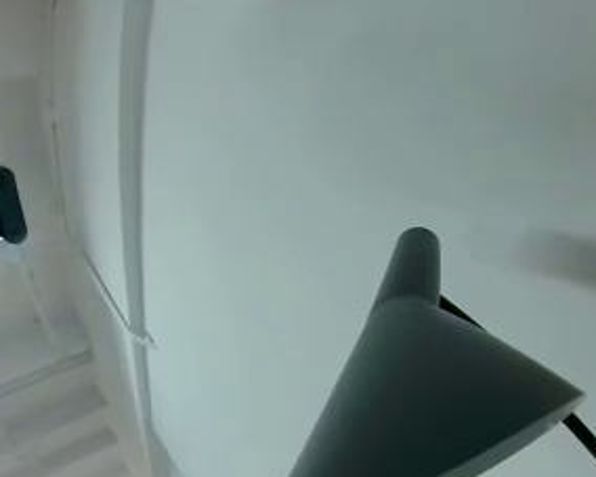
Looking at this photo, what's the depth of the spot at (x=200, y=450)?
It's 107.4 cm away.
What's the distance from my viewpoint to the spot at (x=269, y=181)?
It's 54.8 cm away.
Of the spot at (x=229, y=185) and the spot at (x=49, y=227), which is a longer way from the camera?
Probably the spot at (x=49, y=227).
